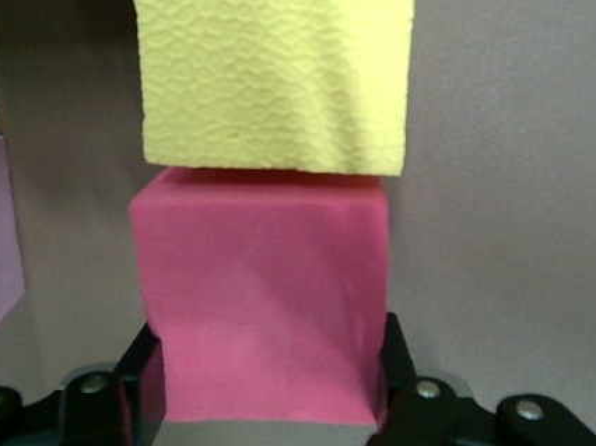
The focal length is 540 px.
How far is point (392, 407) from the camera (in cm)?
10.9
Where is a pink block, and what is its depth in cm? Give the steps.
Location: (263, 263)
Opposite edges: (143, 293), (385, 297)
Apparent size = sqrt((385 - 143)^2 + (297 - 293)^2) = 242 px
True size: about 5.8 cm
Depth = focal length * true size / apparent size = 540 * 5.8 / 242 = 12.9 cm
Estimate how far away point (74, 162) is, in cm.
19.2
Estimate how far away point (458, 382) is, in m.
0.206
